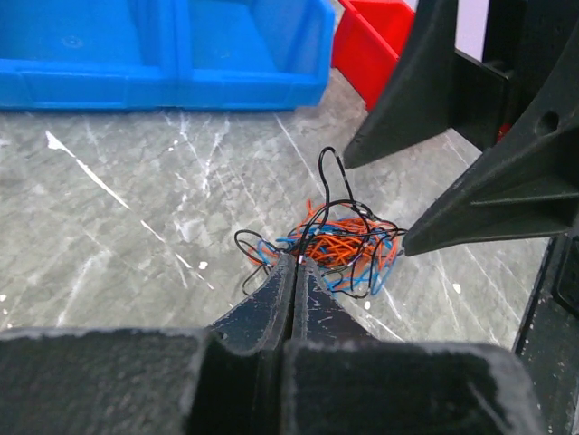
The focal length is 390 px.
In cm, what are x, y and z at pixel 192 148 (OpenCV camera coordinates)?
(-9.1, -6.5, 37.6)

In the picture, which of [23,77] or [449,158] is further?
[449,158]

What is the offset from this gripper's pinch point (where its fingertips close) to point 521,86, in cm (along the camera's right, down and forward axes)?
(11.2, -8.4, 3.7)

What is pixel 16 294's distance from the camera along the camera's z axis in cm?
26.4

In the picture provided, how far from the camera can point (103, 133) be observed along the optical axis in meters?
0.356

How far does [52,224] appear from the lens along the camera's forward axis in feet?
0.974

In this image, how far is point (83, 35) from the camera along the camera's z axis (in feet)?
1.351

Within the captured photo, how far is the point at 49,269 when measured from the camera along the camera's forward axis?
27.8cm

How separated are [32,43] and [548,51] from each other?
432 millimetres

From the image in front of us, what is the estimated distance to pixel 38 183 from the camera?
312 millimetres

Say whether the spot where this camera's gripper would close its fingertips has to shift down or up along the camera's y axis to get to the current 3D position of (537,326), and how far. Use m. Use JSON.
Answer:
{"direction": "down", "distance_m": 0.092}

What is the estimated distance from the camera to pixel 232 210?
350mm

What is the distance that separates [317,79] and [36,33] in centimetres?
27.6

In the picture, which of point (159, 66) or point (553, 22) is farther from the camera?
point (159, 66)

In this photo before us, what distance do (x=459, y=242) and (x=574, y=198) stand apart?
0.175ft

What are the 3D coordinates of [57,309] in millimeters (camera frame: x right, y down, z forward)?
(-152, 61, 266)

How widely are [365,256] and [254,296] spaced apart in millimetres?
258

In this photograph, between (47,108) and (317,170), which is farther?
(317,170)

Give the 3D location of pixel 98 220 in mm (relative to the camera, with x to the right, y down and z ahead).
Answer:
(-146, 2, 309)

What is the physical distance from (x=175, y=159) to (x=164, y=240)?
85mm

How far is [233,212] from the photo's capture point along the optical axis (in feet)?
1.148

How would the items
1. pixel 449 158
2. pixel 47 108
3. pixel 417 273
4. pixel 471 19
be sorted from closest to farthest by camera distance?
1. pixel 47 108
2. pixel 417 273
3. pixel 449 158
4. pixel 471 19

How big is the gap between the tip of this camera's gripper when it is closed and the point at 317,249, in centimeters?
17.6

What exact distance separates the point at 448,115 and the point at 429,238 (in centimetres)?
10.5

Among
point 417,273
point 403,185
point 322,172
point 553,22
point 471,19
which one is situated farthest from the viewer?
point 471,19

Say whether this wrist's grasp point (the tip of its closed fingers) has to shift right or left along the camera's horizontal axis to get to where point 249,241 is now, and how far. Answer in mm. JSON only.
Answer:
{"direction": "left", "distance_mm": 38}

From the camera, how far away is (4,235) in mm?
283
